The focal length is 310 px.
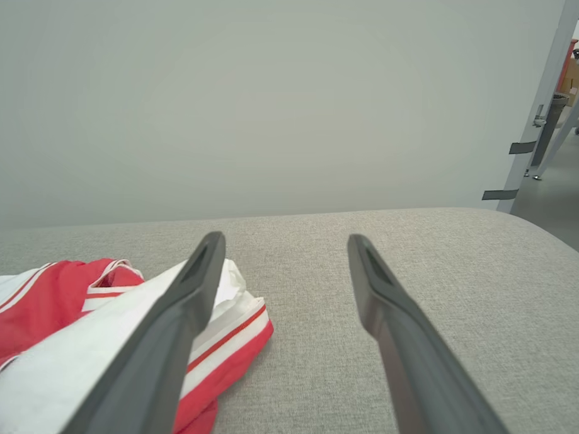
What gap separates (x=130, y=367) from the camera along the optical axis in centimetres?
6.0

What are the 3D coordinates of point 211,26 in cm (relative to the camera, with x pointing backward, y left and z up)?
(-44.8, 11.7, 28.5)

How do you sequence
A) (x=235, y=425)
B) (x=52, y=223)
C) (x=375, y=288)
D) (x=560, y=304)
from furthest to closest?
1. (x=52, y=223)
2. (x=560, y=304)
3. (x=235, y=425)
4. (x=375, y=288)

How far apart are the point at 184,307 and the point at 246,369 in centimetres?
13.9

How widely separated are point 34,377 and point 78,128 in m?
0.531

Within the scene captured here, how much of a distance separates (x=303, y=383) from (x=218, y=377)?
2.20 inches

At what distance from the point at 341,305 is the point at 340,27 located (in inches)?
15.92

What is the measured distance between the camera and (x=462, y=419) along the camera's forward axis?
2.13 inches

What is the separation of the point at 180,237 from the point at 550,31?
0.605m

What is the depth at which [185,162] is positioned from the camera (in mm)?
558

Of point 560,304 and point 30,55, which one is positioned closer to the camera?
point 560,304

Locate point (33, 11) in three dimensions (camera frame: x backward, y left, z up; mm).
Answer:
(-432, 392, 317)

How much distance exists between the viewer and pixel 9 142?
21.19 inches

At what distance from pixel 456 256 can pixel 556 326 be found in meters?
0.098

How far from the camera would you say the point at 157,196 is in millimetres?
594

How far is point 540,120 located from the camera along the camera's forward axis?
1.710 ft

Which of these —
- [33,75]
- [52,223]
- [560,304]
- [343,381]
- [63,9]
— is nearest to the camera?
[343,381]

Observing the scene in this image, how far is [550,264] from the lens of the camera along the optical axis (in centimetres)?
31.1

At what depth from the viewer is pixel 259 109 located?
1.680 ft

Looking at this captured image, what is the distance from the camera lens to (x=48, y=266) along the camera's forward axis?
284mm

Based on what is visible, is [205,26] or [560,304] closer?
[560,304]

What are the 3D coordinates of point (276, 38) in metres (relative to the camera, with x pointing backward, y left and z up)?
(-0.457, 0.019, 0.270)

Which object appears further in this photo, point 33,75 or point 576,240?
point 576,240
